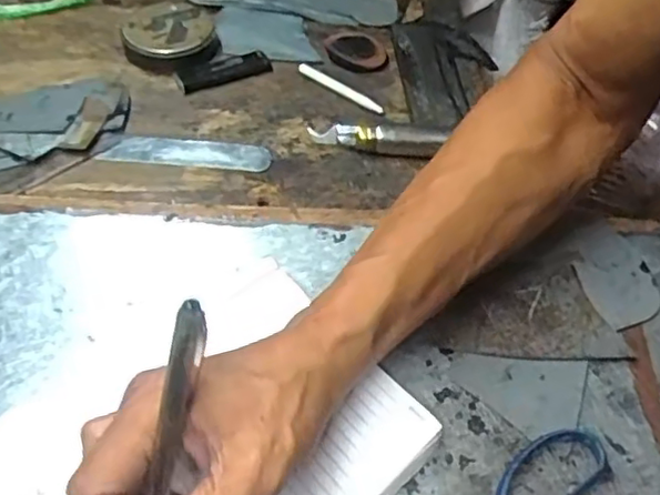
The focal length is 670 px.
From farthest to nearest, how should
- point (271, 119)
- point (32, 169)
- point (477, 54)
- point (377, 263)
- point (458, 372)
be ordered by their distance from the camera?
point (477, 54), point (271, 119), point (32, 169), point (458, 372), point (377, 263)

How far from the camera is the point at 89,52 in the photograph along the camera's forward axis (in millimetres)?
588

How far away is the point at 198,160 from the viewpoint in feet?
1.677

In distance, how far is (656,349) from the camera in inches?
15.19

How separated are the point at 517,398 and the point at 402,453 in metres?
0.076

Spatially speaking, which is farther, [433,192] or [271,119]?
[271,119]

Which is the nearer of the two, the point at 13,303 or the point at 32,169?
the point at 13,303

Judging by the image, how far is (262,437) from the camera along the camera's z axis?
0.281 m

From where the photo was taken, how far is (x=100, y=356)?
1.252 feet

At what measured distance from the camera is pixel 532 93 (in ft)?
1.186

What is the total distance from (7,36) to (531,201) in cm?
47.7

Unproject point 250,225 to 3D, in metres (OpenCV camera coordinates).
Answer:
(-0.051, -0.015, 0.441)

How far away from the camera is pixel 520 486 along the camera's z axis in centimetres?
34.1

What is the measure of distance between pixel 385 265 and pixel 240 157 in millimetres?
219

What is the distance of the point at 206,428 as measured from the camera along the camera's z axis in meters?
0.279

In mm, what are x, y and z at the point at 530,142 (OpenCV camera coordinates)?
(109, -57, 356)

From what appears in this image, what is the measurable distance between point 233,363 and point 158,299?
0.122 m

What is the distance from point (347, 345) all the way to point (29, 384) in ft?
0.571

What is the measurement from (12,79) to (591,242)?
465mm

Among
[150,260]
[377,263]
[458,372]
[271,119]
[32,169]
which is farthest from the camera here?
[271,119]

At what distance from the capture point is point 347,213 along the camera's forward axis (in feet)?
1.484

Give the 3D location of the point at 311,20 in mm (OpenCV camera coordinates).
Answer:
(-18, -225, 659)

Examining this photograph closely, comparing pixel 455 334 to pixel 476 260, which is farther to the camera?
pixel 455 334
